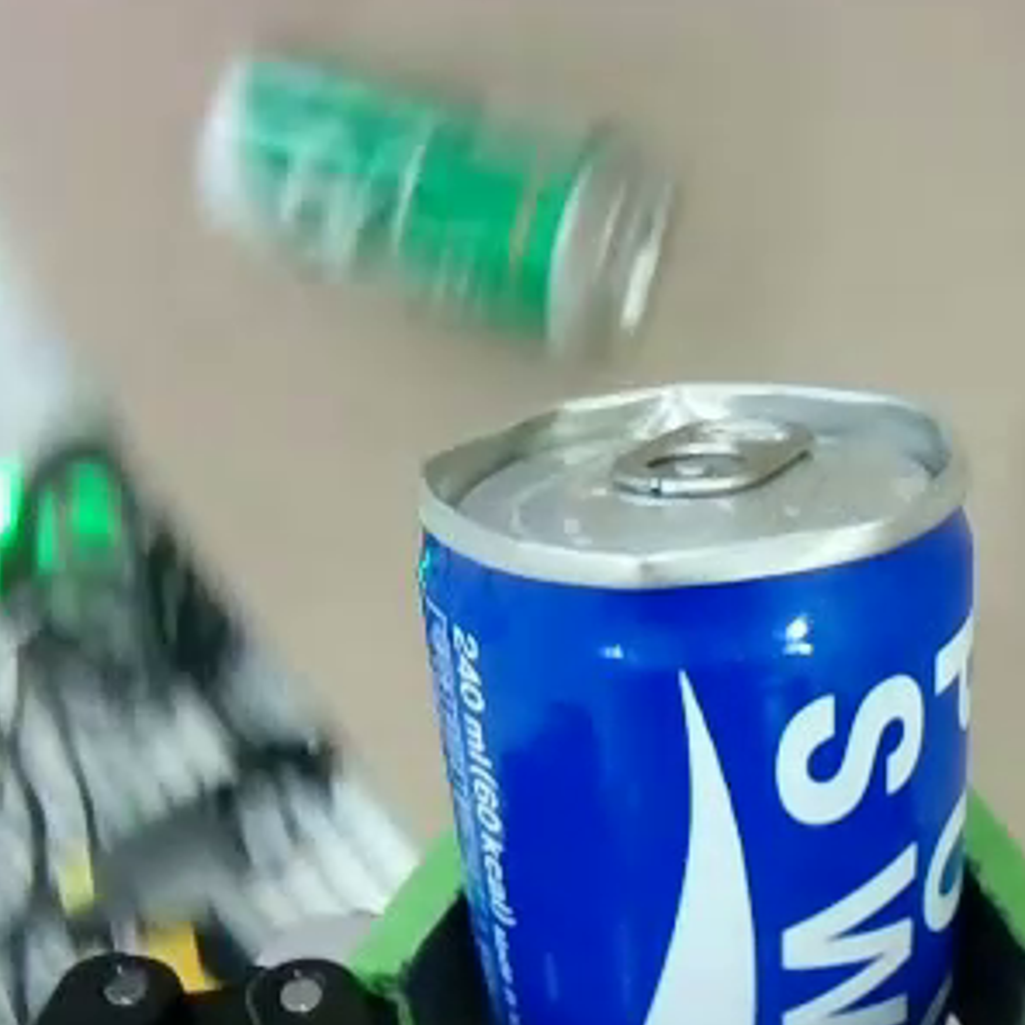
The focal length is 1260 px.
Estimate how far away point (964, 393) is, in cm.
30.2
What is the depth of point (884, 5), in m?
0.306
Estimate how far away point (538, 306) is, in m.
0.309
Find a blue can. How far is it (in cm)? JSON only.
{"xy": [694, 780], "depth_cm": 9.4}
